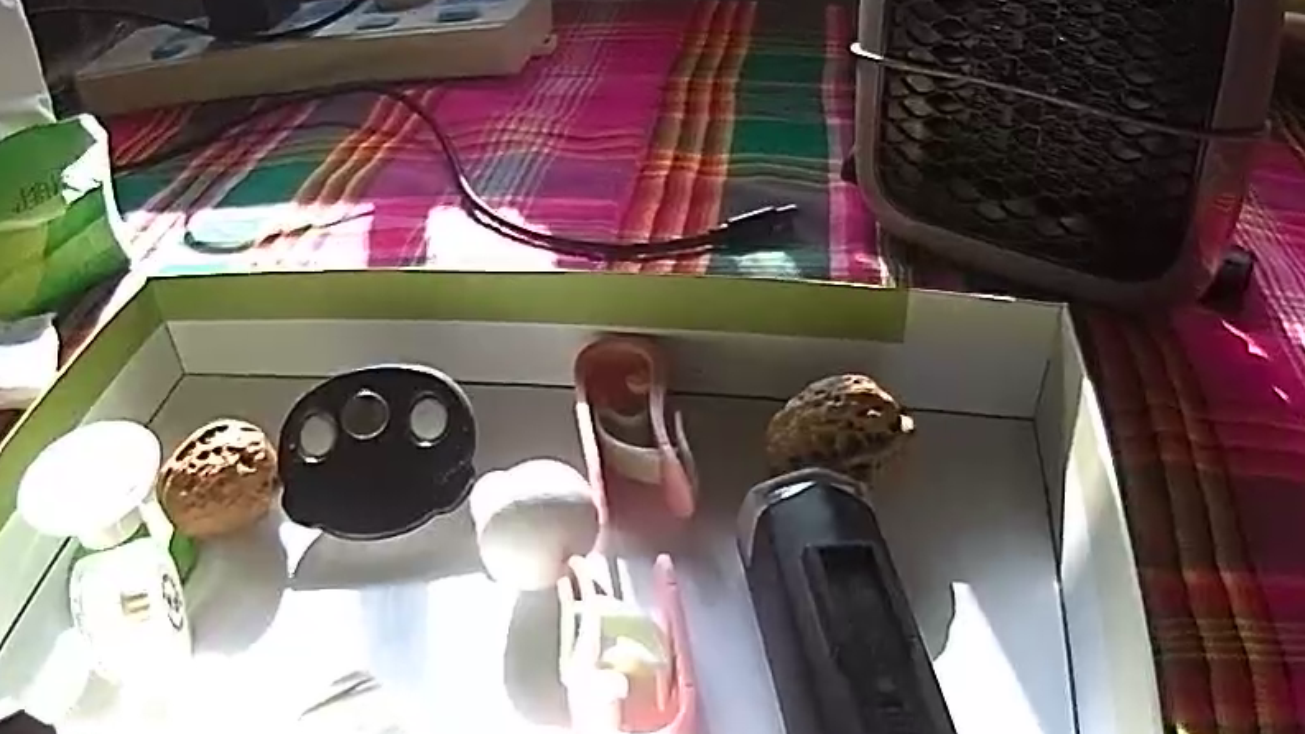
Is the breadth of the white ball located at (537, 515) smaller than 0.01 m? Write 1 for yes and 0 for no.
Answer:
0
What depth does the camera see the white ball located at (537, 515) at?
Answer:
0.20 m.
At what distance from the camera does the white lid located at (89, 486) appear?
Answer:
0.19 m.
